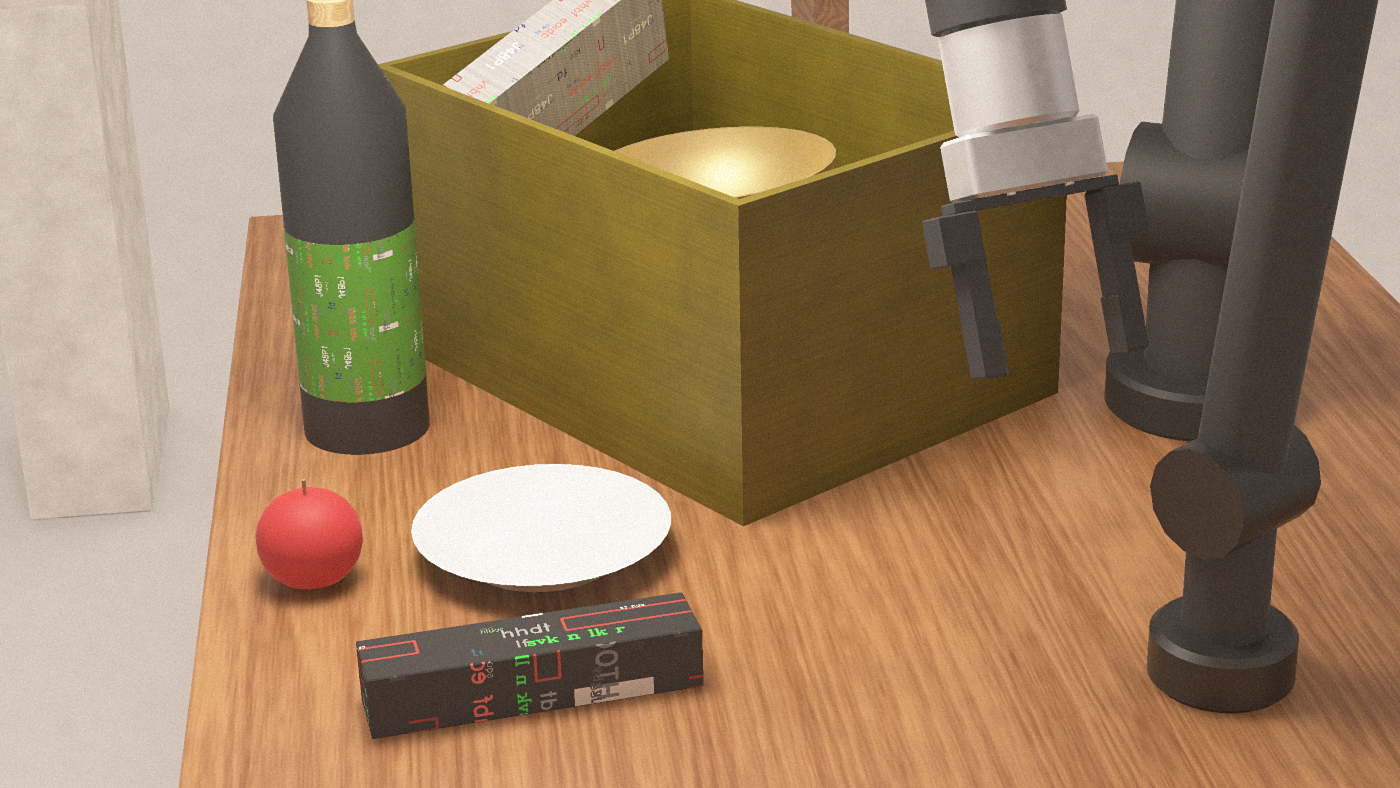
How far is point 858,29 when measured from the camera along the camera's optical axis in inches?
207.44

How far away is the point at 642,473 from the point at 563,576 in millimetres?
154

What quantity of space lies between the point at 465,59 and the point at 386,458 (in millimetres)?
321

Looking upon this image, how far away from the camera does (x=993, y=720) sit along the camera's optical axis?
134.8 centimetres

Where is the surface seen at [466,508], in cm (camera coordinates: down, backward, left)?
(7.4, -156.4, 15.1)

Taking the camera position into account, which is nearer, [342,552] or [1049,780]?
[1049,780]

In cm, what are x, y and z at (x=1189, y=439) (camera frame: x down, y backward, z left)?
(3.1, -165.7, -33.5)

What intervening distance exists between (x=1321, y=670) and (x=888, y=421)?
1.174ft

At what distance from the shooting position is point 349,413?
1657 millimetres

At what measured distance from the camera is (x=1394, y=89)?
4.81 metres

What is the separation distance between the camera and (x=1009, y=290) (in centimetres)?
166.5

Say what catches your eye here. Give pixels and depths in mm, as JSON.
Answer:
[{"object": "bottle", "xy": [350, 243], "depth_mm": 1605}]

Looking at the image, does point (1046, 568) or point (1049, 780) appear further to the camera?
point (1046, 568)

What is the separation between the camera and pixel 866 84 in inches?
70.32

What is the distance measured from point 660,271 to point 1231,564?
0.42 metres

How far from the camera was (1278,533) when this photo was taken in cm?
153.8

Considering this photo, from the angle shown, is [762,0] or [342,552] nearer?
[342,552]

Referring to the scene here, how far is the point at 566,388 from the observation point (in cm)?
167.7
